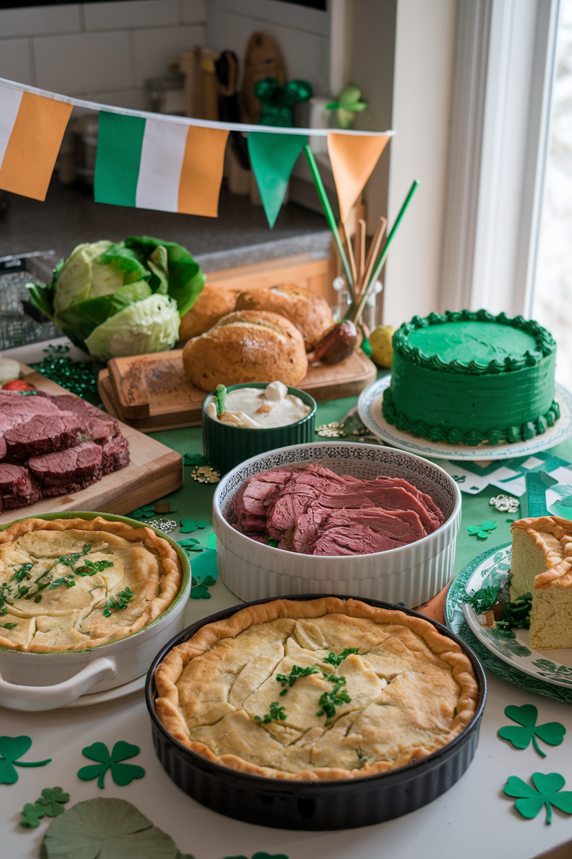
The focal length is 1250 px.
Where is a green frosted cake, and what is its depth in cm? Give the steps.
Location: (471, 378)
Opposite edges: (391, 377), (552, 378)
Span in the image = sqrt((552 - 391)^2 + (378 - 377)^2) = 161 px
Real span ≈ 17.3 cm
Distance = focal length * real span / span in the image = 1250 * 17.3 / 161 = 134.3 cm
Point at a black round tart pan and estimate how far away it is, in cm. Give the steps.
Location: (315, 795)
Opposite edges: (160, 761), (467, 766)
Span in the image = sqrt((467 - 160)^2 + (766 - 761)^2) = 307 px
Real span ≈ 22.2 cm
Distance = focal length * real span / span in the image = 1250 * 22.2 / 307 = 90.4 cm
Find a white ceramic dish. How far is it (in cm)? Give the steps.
Location: (342, 572)
Opposite edges: (218, 539), (458, 527)
Span in the image = sqrt((458 - 218)^2 + (539 - 527)^2) = 240 px
Real span ≈ 20.9 cm
Distance = focal length * real span / span in the image = 1250 * 20.9 / 240 = 108.9 cm
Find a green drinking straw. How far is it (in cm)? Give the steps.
Location: (329, 217)
Opposite edges: (307, 144), (353, 300)
Span in the image = sqrt((353 - 307)^2 + (300 - 144)^2) = 163 px
Real span ≈ 20.2 cm
Distance = focal length * real span / span in the image = 1250 * 20.2 / 163 = 154.9 cm
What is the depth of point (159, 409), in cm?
144.6
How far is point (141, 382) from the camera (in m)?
1.470
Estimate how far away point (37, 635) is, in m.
1.014
